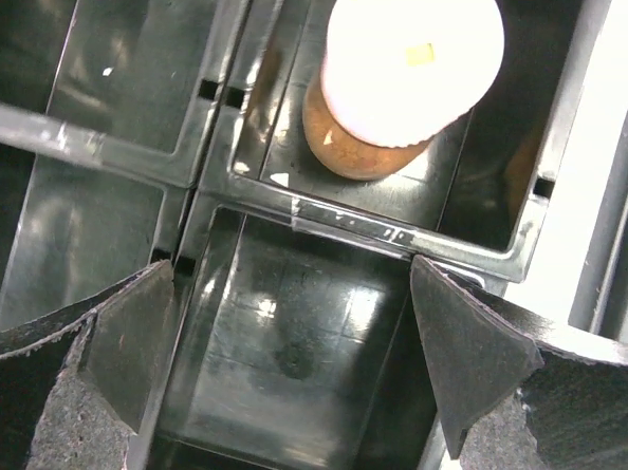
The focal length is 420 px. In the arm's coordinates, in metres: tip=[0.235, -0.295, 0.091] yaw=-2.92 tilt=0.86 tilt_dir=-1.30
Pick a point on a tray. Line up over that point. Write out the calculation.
Tray: at (262, 168)
Spot straight below the gripper: (302, 248)
Offset right in the picture ≈ -0.021 m
Offset up in the picture ≈ 0.045 m
Picture right, in the arm's axes = (cos(yaw), sin(yaw)) = (cos(-2.92), sin(-2.92)) = (-0.976, -0.220)
Picture up, in the arm's axes = (-sin(yaw), cos(yaw)) = (0.220, -0.976)
Move = offset right × picture right + offset up × picture up = -0.021 × (-0.976, -0.220) + 0.045 × (0.220, -0.976) = (0.030, -0.039) m
New position = tip + move = (0.235, -0.295) + (0.030, -0.039) = (0.265, -0.334) m
Length of the move = √(0.030² + (-0.039)²) = 0.049 m
Lined up to begin with (within 0.02 m)? 0.049 ≥ 0.02, so no
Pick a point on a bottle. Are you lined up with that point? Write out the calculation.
Bottle: at (412, 58)
Spot straight below the gripper: (302, 248)
Offset right in the picture ≈ 0.037 m
Offset up in the picture ≈ 0.062 m
Picture right, in the arm's axes = (cos(yaw), sin(yaw)) = (cos(-2.92), sin(-2.92)) = (-0.976, -0.220)
Picture up, in the arm's axes = (-sin(yaw), cos(yaw)) = (0.220, -0.976)
Move = offset right × picture right + offset up × picture up = 0.037 × (-0.976, -0.220) + 0.062 × (0.220, -0.976) = (-0.022, -0.069) m
New position = tip + move = (0.235, -0.295) + (-0.022, -0.069) = (0.213, -0.364) m
Length of the move = √((-0.022)² + (-0.069)²) = 0.072 m
Lined up (within 0.02 m)? 0.072 ≥ 0.02, so no
